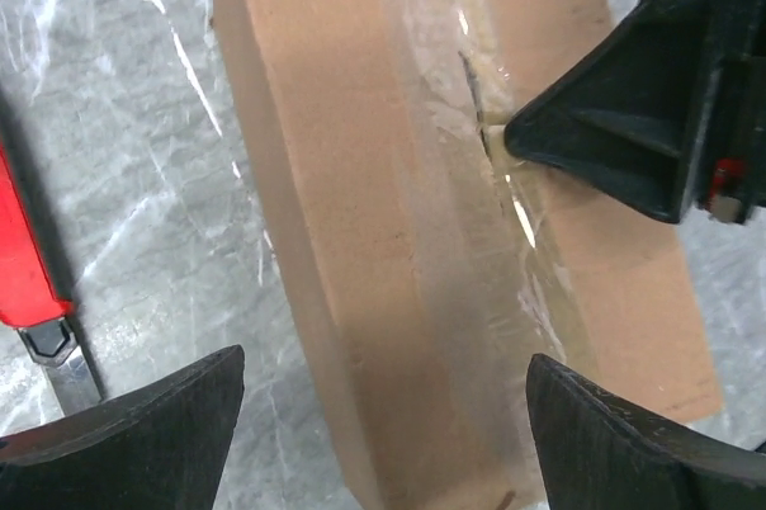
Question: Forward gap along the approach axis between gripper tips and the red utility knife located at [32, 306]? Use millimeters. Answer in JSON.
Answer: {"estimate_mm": 52}

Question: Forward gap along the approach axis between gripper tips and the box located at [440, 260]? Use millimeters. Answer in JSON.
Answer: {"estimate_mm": 49}

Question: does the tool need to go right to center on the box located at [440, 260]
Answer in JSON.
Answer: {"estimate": true}

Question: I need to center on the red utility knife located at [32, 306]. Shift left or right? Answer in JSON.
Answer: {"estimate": "left"}

